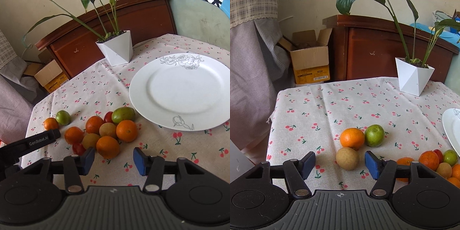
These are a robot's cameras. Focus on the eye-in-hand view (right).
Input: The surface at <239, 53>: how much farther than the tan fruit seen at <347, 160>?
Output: Looks like 9.4 cm.
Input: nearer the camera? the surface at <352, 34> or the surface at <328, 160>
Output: The surface at <328, 160>, by the look of it.
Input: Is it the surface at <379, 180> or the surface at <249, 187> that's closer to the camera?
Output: The surface at <249, 187>, by the look of it.
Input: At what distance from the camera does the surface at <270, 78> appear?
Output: Close to 35.3 cm.
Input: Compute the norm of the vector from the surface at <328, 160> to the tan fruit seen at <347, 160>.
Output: ~3.0 cm
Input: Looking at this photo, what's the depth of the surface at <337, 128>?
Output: About 20.7 cm.
